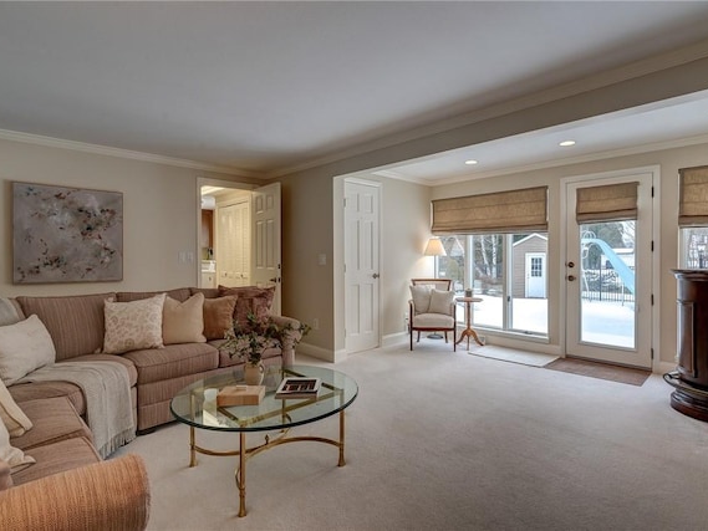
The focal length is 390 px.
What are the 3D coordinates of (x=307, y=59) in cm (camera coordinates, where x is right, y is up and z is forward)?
(-27, 124, 233)

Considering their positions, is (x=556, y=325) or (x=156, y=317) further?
(x=556, y=325)

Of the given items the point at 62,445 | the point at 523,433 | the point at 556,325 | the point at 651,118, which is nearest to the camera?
the point at 62,445

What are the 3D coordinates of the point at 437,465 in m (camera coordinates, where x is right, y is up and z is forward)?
(0.48, -1.16, 2.22)

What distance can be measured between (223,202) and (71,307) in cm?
397

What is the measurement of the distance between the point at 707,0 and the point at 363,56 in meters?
1.67

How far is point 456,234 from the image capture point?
5646 mm

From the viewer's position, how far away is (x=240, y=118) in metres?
3.35

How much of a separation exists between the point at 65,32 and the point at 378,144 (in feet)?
8.34

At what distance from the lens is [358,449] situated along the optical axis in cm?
243

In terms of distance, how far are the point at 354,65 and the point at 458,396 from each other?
8.87 feet

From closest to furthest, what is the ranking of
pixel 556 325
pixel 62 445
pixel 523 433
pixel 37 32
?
pixel 62 445 < pixel 37 32 < pixel 523 433 < pixel 556 325

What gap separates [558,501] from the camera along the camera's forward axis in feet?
6.18

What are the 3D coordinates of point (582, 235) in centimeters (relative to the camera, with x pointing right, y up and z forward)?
(270, 35, 448)

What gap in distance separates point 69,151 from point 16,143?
15.5 inches

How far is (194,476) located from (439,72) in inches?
111

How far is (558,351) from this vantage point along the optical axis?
15.2 ft

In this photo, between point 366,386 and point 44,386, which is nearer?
point 44,386

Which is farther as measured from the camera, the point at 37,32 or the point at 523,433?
the point at 523,433

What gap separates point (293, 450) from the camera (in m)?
2.43

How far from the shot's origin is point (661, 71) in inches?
89.0

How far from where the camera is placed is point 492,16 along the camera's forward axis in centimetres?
190

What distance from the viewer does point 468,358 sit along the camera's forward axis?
4.54m
